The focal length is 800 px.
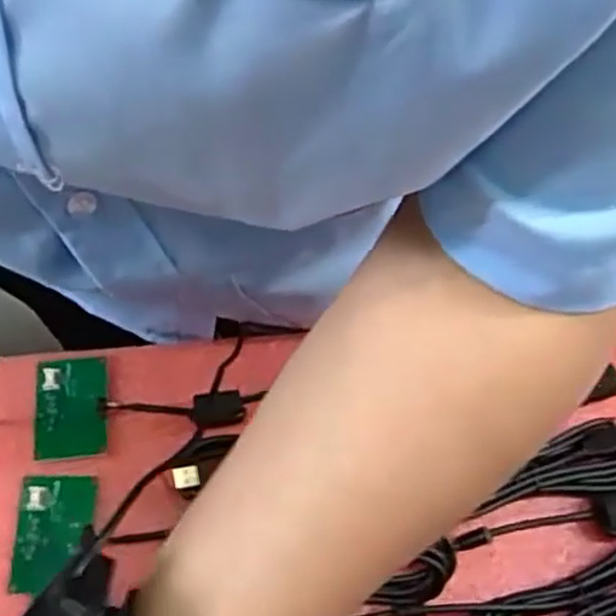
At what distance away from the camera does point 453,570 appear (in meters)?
0.45

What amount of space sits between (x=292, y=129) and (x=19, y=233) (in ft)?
0.47

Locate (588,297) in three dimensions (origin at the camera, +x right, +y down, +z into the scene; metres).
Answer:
(0.089, -0.003, 0.258)

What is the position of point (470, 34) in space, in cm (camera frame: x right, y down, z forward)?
(3.3, -5.6, 17.0)

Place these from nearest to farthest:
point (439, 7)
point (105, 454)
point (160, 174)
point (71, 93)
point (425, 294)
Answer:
point (439, 7), point (71, 93), point (160, 174), point (425, 294), point (105, 454)

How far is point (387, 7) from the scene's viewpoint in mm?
166

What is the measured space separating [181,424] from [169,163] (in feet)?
1.00

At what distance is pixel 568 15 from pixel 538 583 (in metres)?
0.37

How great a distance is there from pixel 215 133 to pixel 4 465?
0.35m

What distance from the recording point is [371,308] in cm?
28.8

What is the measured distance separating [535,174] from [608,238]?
31 millimetres

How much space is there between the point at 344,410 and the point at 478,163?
9.5cm

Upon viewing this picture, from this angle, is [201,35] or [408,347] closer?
[201,35]

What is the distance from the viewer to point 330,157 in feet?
0.69

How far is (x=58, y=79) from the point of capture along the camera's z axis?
18.7cm

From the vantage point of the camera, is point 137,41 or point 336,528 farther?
point 336,528

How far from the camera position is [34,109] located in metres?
0.20

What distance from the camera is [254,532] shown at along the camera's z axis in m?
0.28

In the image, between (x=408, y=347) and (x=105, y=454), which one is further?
(x=105, y=454)

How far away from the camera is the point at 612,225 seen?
239 millimetres

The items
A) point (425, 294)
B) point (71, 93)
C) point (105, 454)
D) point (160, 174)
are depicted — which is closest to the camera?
point (71, 93)

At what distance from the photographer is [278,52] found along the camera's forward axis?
176 mm

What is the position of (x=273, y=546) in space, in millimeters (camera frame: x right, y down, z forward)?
(-12, 84, 278)
